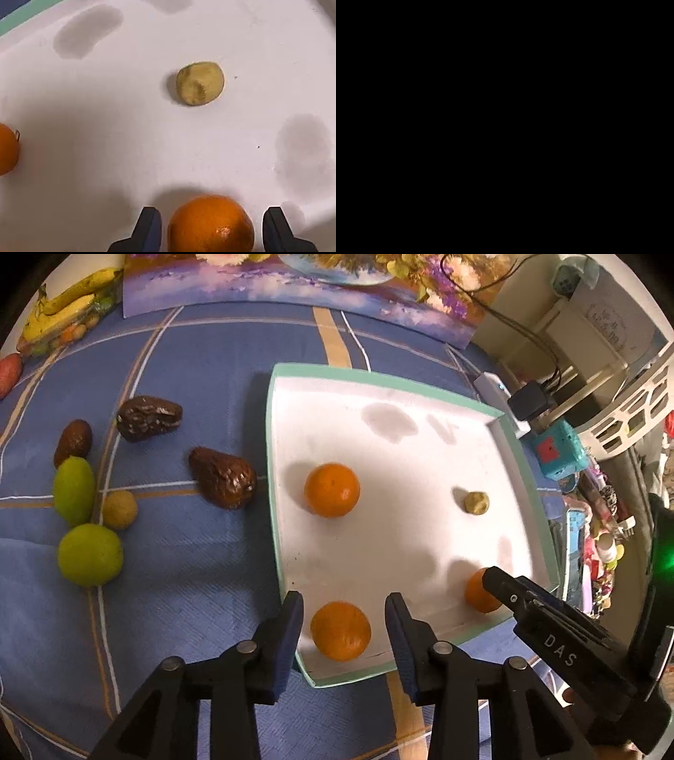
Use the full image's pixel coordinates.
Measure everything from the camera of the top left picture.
the small yellowish fruit at (200,84) width: 2.6 cm
sensor-to-small yellowish fruit at (200,84) distance: 15.2 cm
